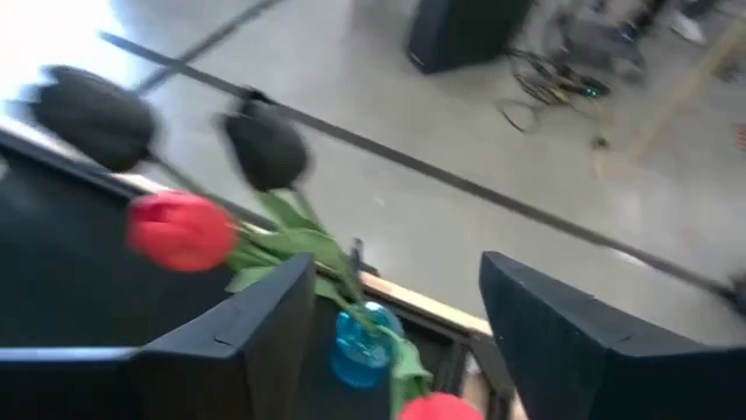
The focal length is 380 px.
I need to line up with the dark tulip at column 89, row 110. How far sideways? Reply in plain English.
Answer:
Looks like 11.8 centimetres left.
